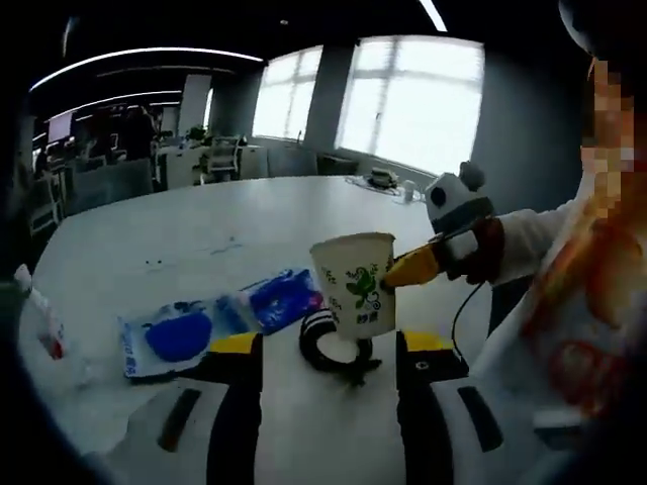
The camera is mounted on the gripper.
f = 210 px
**Give me the range from the camera to the spot at x=464, y=286.
Options: 19 inches | 14 inches**
19 inches

**Which has the lower depth value, the spot at x=477, y=113 or the spot at x=167, y=281?
Options: the spot at x=167, y=281 | the spot at x=477, y=113**
the spot at x=167, y=281

**If you measured from the camera, would the spot at x=506, y=249 or the spot at x=169, y=285 be closer?
Options: the spot at x=169, y=285 | the spot at x=506, y=249**
the spot at x=506, y=249

**Give me the depth of the spot at x=208, y=161.
Options: 105 inches | 167 inches**
105 inches

**the depth at the spot at x=254, y=132?
Options: 104 inches | 156 inches | 70 inches**
156 inches

**Can you estimate how far the spot at x=464, y=286 is from the spot at x=254, y=132?
Options: 112 inches | 183 inches | 299 inches | 488 inches**
183 inches

**how far is it the spot at x=208, y=161 to the spot at x=477, y=113
Options: 139 inches | 90 inches**
139 inches

